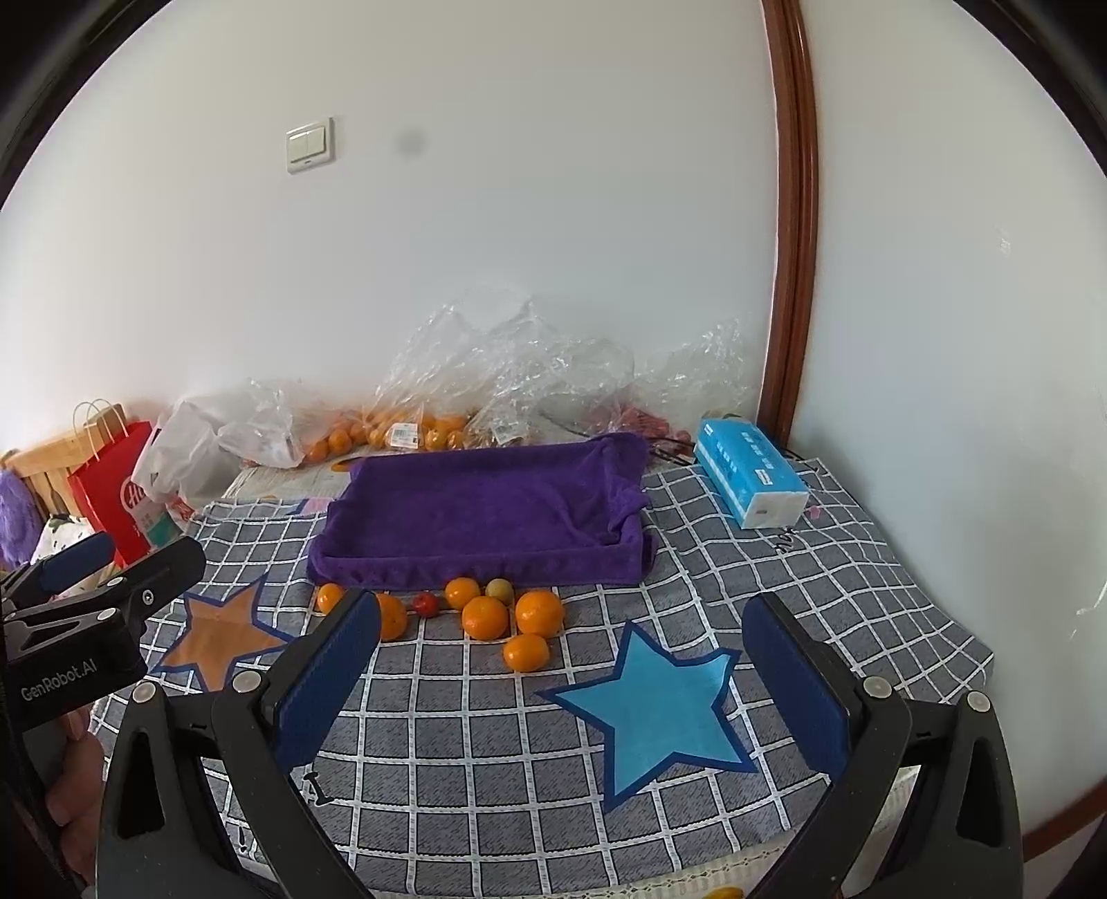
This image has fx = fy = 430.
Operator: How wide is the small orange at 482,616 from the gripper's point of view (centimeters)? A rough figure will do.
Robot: around 4 cm
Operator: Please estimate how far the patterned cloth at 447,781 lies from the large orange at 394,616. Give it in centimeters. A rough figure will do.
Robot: around 15 cm
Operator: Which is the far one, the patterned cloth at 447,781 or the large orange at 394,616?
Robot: the large orange
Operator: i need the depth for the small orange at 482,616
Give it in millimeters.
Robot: around 342 mm
